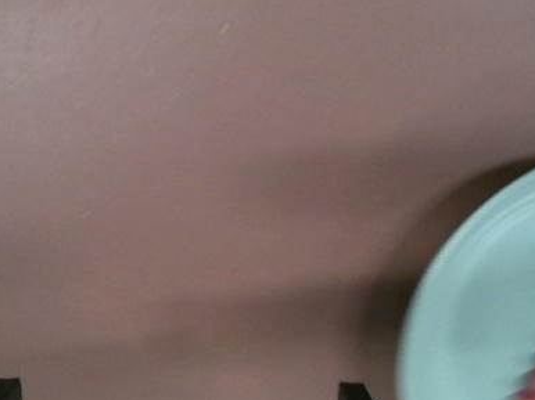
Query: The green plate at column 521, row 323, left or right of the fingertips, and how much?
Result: right 15.5 cm
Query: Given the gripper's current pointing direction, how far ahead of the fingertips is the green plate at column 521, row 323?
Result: 8.7 cm
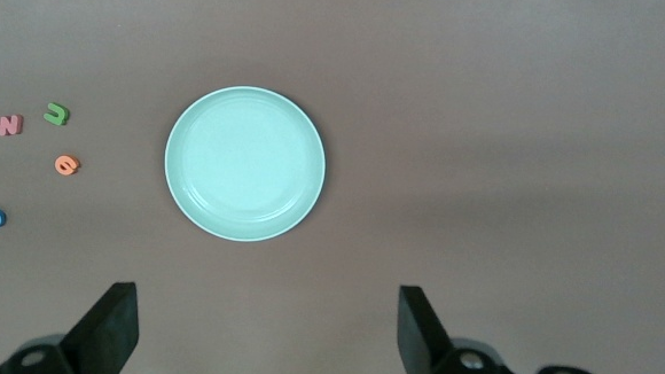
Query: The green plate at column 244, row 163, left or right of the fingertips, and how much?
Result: left 5.7 cm
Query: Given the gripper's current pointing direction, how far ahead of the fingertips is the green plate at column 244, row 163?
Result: 40.7 cm
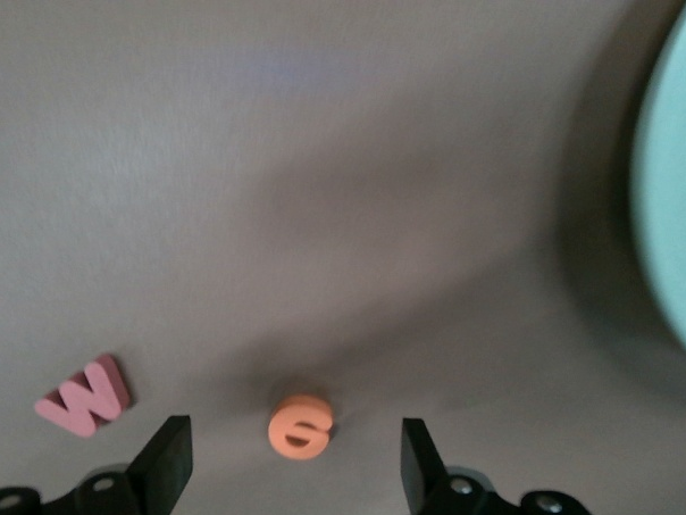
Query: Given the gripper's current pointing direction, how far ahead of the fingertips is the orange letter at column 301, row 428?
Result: 1.7 cm
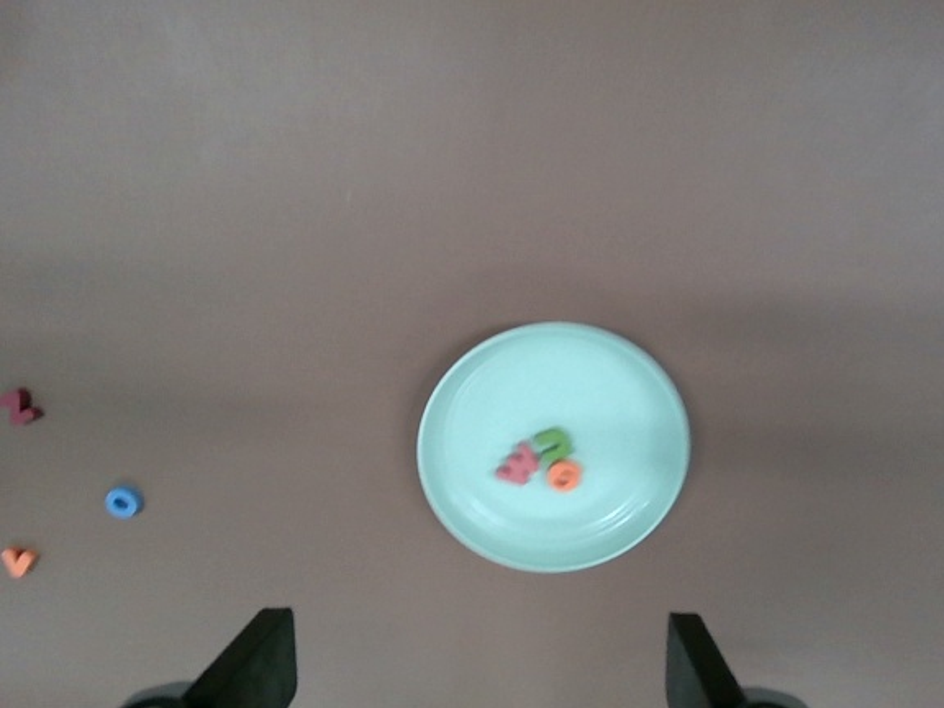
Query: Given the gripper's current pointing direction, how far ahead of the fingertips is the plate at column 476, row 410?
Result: 31.5 cm
